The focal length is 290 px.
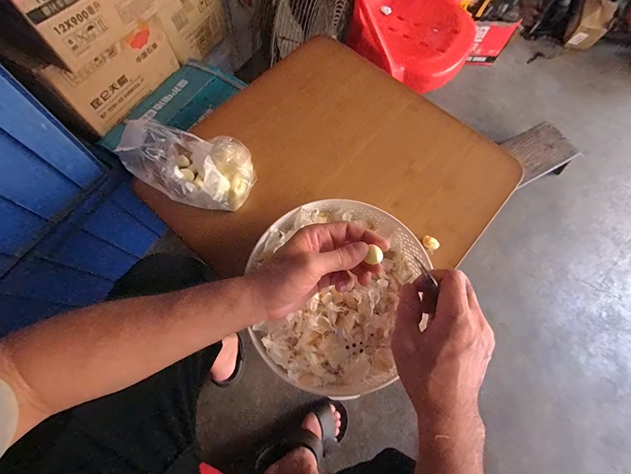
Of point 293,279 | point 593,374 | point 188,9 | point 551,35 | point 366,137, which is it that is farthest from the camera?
point 551,35

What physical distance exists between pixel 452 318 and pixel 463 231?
0.798 feet

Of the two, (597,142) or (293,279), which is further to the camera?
(597,142)

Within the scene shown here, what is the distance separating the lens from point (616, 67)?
50.50 inches

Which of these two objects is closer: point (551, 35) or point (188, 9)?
point (188, 9)

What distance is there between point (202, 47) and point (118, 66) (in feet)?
0.899

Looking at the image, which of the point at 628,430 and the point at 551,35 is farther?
the point at 551,35

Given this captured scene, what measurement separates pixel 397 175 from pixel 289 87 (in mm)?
260

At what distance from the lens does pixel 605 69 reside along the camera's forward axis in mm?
1274

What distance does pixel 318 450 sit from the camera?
0.677m

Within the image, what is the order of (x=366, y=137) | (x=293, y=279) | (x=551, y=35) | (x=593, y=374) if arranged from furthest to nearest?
(x=551, y=35) → (x=593, y=374) → (x=366, y=137) → (x=293, y=279)

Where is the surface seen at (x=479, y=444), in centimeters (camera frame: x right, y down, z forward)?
(13.3, 16.9, 23.9)

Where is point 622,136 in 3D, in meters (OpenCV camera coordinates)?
(1.188, -0.389, 1.135)

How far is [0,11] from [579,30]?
6.007 ft

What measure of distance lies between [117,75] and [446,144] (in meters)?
0.670

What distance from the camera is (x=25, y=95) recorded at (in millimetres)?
446

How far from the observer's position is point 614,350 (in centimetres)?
84.3

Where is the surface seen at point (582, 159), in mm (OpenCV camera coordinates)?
(990, -287, 1089)

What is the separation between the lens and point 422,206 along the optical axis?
46.0cm

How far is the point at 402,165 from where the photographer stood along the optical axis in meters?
0.491

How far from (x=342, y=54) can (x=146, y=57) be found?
430mm

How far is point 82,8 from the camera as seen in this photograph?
0.457 m

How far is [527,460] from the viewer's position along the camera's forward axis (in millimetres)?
734
